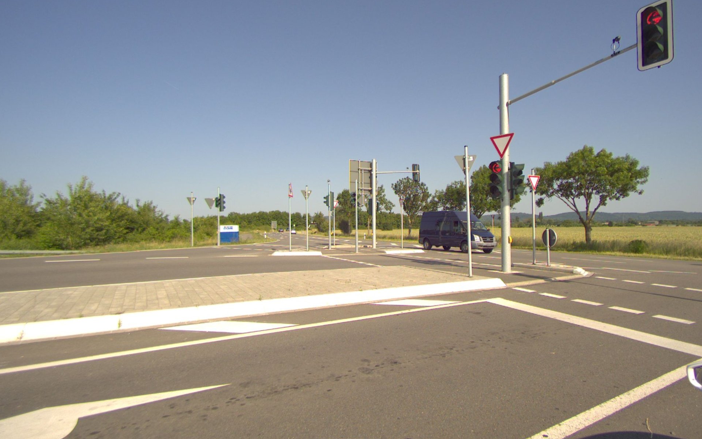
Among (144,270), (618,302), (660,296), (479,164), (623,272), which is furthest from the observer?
(479,164)

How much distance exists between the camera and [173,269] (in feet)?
35.0

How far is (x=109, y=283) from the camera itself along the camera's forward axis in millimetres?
7375

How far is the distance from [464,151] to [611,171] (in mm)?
29401

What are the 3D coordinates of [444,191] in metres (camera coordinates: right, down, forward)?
(12.91, -3.62, 49.69)

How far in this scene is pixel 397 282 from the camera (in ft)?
25.4

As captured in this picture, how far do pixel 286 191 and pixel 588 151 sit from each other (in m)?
29.1

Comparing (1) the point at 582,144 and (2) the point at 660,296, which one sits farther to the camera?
(1) the point at 582,144

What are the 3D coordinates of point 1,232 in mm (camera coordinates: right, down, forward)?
(-24350, 878, 25413)

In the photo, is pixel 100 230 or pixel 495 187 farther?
pixel 100 230

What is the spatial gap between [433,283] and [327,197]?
50.8 ft

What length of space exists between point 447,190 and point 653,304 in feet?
143

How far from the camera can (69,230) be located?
2772 cm

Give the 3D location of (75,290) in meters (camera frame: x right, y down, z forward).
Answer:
(-4.96, 1.22, 6.55)

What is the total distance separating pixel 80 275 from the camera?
30.0ft

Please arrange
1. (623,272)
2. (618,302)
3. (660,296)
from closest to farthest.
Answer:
(618,302) < (660,296) < (623,272)

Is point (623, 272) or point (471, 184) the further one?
point (471, 184)

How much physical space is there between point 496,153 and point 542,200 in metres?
30.0

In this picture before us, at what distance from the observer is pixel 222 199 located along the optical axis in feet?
82.7

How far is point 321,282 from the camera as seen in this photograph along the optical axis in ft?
25.4

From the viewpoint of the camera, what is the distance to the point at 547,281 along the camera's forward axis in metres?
9.08

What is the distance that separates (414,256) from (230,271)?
28.3ft

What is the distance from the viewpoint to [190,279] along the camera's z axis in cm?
805
